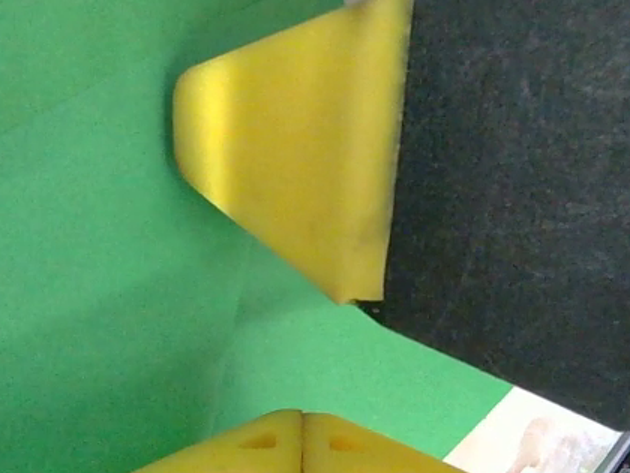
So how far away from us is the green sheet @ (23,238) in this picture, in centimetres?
7.5 cm
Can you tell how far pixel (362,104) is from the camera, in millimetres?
59 mm
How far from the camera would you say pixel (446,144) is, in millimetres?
59 mm
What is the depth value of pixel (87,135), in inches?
3.1 in
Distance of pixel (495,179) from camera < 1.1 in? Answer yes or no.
no
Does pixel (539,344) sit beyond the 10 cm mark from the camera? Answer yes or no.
no
